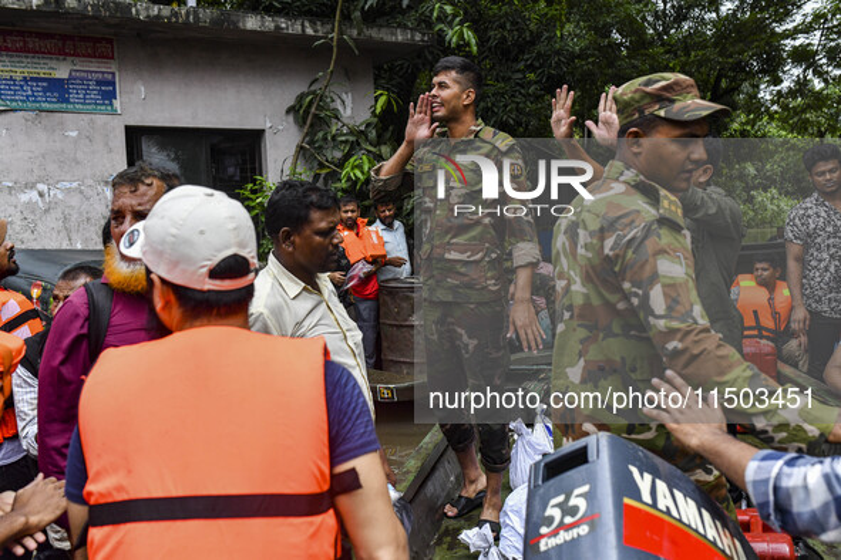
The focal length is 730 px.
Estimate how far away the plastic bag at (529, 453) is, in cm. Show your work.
Opposite edges: (543, 406), (513, 490)
Real size: about 45.2 cm
Size in the image = sqrt((543 - 513)^2 + (490 - 406)^2) = 89 px
Depth = focal length * real size / size in the image = 730 * 45.2 / 89 = 370.7 cm
